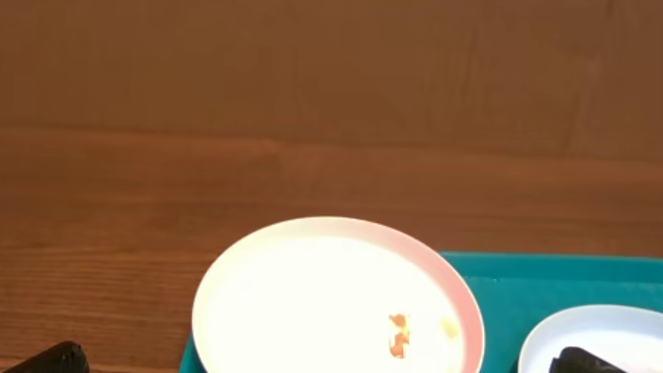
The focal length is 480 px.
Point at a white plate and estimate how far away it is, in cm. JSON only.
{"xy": [307, 287], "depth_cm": 35.2}
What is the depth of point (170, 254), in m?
0.397
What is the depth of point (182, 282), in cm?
36.9
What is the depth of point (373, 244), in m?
0.375
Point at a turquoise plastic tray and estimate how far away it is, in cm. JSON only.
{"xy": [525, 285], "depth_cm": 38.5}
